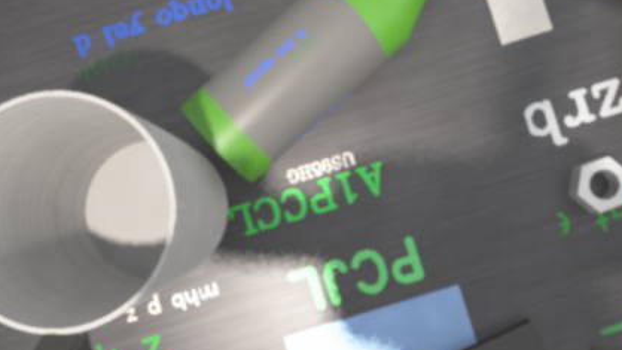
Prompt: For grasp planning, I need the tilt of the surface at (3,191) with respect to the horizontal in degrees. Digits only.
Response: 88

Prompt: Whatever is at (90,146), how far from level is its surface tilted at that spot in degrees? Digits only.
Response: 87

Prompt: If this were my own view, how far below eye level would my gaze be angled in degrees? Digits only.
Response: 86

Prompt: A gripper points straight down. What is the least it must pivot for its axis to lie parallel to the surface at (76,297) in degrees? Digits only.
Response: 2

